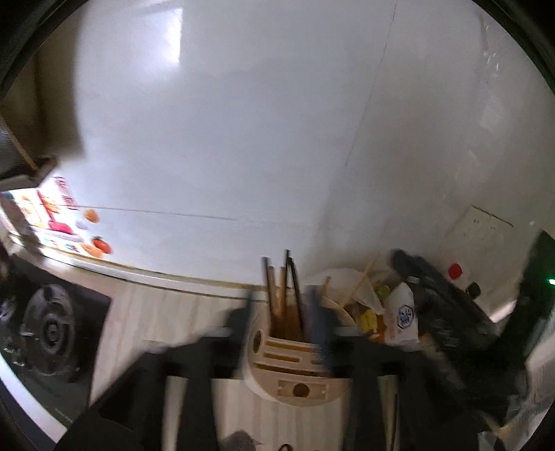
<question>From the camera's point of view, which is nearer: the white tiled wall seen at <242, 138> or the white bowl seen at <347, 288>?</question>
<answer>The white tiled wall.</answer>
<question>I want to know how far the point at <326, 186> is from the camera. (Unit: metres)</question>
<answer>0.219 m.</answer>
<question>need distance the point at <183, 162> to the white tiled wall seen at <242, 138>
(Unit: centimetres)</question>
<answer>7.0 cm.</answer>
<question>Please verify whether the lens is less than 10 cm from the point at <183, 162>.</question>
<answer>No.</answer>
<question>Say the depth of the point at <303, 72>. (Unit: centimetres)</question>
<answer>13.1 cm.</answer>
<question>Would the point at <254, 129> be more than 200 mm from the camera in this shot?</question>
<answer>No.</answer>
